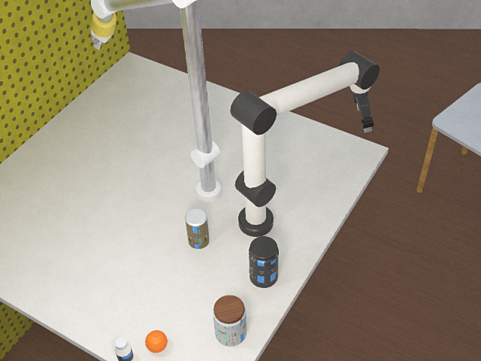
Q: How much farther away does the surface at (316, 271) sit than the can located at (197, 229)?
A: Approximately 1.04m.
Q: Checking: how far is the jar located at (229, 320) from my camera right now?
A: Approximately 1.71m.
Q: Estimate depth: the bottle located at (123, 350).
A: Approximately 1.72m.
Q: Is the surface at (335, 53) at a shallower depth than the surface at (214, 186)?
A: No.
